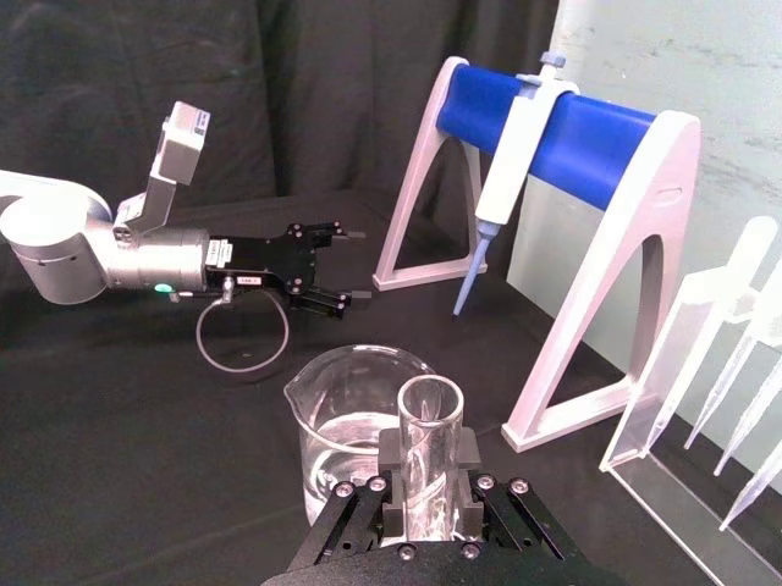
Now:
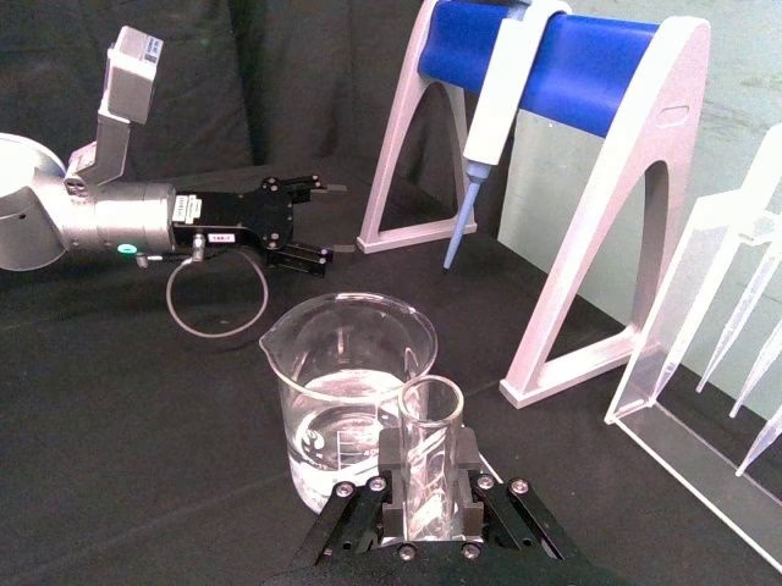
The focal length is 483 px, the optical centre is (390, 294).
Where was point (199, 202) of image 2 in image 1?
[230, 246]
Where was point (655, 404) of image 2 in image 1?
[648, 455]
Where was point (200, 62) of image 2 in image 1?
[232, 102]
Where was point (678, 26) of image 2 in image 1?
[671, 121]
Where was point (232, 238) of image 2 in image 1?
[259, 281]
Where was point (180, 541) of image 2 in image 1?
[202, 566]
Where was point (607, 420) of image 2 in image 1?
[602, 468]
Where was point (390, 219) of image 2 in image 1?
[405, 256]
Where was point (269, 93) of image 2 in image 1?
[294, 130]
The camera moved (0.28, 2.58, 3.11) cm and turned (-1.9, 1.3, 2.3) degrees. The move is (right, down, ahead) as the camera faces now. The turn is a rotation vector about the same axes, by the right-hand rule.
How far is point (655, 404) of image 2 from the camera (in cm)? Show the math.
In image 1: (648, 455)
Lens distortion: small
With the camera's turn undone = (648, 455) rotated by (1.9, -1.3, -2.3) degrees = (637, 426)
Disparity in y = 426 - 404 = 22 px
Pixels from centre = 426 - 294 = 132 px
Depth = (focal length * move down - pixels from centre * move ahead) / disparity = (483 * 2.58 - 132 * 3.11) / 22 = (1246.14 - 410.52) / 22 = 835.62 / 22 = 38.0 cm
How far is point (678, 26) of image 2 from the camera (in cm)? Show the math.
In image 1: (671, 121)
Lens distortion: small
With the camera's turn undone = (671, 121) rotated by (1.9, -1.3, -2.3) degrees = (653, 94)
Disparity in y = 94 - 26 = 68 px
Pixels from centre = 94 - 294 = -200 px
Depth = (focal length * move down - pixels from centre * move ahead) / disparity = (483 * 2.58 - (-200) * 3.11) / 68 = (1246.14 - (-622)) / 68 = 1868.14 / 68 = 27.5 cm
